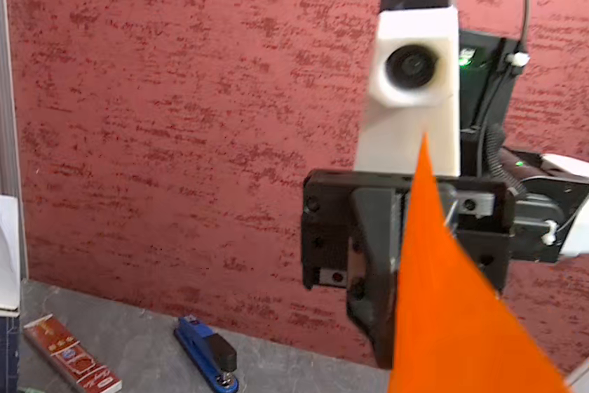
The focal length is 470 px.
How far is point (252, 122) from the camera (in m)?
0.723
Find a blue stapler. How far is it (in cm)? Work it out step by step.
Position in the image: (212, 351)
Endpoints: (185, 316), (238, 390)
Span in pixels = √((238 - 185)² + (390 - 316)²) = 91 px
Real span ≈ 14.1 cm
Distance = focal length · real span / span in pixels = 470 · 14.1 / 91 = 72.8 cm
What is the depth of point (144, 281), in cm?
86.6
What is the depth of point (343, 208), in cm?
23.5
